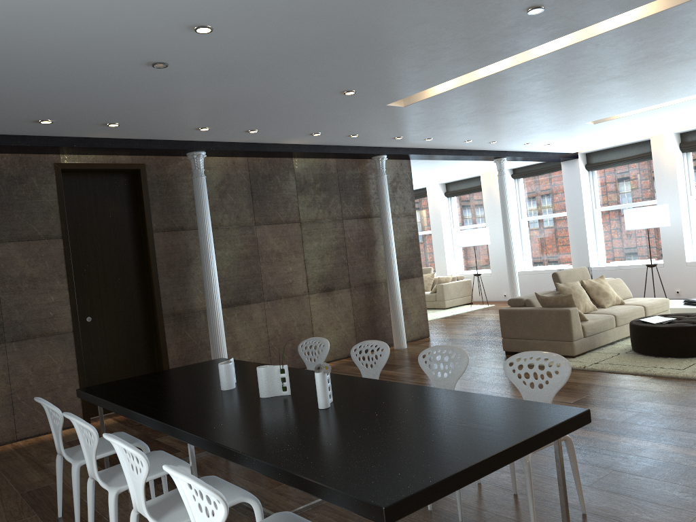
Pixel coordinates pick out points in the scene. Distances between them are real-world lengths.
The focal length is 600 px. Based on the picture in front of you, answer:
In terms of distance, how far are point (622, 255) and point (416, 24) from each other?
952 centimetres

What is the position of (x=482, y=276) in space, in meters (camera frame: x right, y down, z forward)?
(3.21, 0.38, 14.35)

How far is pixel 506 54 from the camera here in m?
4.98

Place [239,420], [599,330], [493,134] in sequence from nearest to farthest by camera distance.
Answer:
[239,420]
[599,330]
[493,134]

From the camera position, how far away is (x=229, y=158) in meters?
7.72

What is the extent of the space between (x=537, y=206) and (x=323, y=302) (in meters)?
6.96

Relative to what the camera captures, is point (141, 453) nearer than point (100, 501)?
Yes

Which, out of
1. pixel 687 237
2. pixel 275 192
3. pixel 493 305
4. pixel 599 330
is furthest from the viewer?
pixel 493 305

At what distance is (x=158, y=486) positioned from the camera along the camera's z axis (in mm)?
4318

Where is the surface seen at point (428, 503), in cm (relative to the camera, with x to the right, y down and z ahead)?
(26, 78, 194)

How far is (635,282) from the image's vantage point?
37.8ft

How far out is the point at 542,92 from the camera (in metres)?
6.49

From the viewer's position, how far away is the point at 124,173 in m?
7.10

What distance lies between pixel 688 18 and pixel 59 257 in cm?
619

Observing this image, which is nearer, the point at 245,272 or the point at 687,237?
the point at 245,272

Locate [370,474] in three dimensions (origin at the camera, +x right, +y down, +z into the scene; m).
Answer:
(0.08, 0.74, 2.11)

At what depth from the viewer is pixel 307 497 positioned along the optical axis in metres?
3.82

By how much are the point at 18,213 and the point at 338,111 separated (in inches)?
136

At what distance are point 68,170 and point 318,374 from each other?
4.81 meters

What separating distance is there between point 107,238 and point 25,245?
36.7 inches

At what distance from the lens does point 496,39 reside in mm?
4591

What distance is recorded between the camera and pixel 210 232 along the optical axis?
7.17m

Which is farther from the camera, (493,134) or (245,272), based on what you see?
(493,134)
